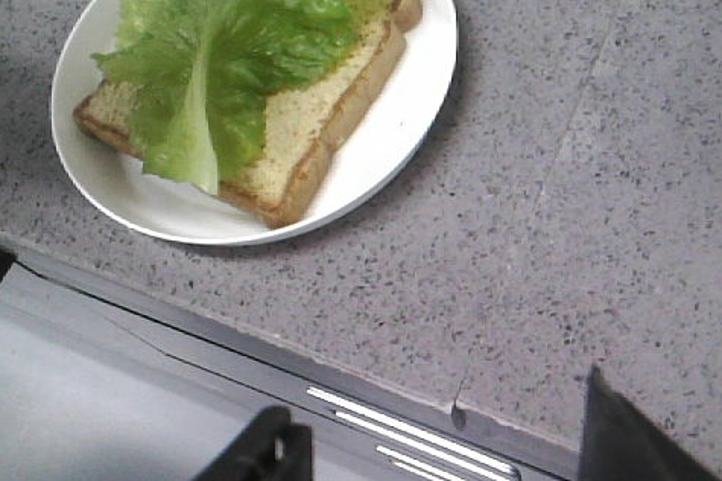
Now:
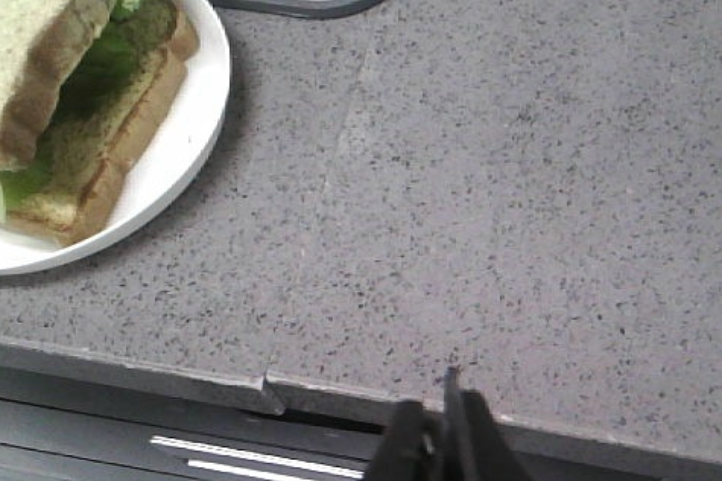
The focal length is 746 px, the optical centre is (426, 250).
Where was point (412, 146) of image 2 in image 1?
[646, 162]
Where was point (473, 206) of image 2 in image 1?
[712, 244]
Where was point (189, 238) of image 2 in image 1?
[390, 232]
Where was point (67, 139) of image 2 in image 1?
[282, 110]
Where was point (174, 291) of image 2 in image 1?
[369, 289]
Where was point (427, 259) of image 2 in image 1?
[650, 300]
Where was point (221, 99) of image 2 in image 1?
[441, 85]
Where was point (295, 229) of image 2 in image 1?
[503, 240]
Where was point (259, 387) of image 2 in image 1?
[447, 411]
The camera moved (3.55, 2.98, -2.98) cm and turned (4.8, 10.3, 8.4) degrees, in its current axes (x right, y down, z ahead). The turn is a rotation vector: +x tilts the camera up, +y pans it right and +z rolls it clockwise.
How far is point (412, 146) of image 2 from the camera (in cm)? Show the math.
In image 1: (646, 162)
Lens distortion: small
Without the rotation = (646, 162) rotated by (-4.8, -10.3, -8.4) degrees = (496, 206)
Disparity in x = 496 - 412 = 84 px
Pixels from centre = 496 - 426 = 70 px
Depth = (focal length * move right - pixels from centre * move ahead) / disparity = (746 * 3.55 - 70 * (-2.98)) / 84 = (2648.3 - (-208.6)) / 84 = 2856.9 / 84 = 34.0 cm
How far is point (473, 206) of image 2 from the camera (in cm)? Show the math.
In image 1: (712, 244)
Lens distortion: small
Without the rotation = (712, 244) rotated by (-4.8, -10.3, -8.4) degrees = (568, 275)
Disparity in x = 568 - 473 = 95 px
Pixels from centre = 568 - 426 = 142 px
Depth = (focal length * move right - pixels from centre * move ahead) / disparity = (746 * 3.55 - 142 * (-2.98)) / 95 = (2648.3 - (-423.16)) / 95 = 3071.46 / 95 = 32.3 cm
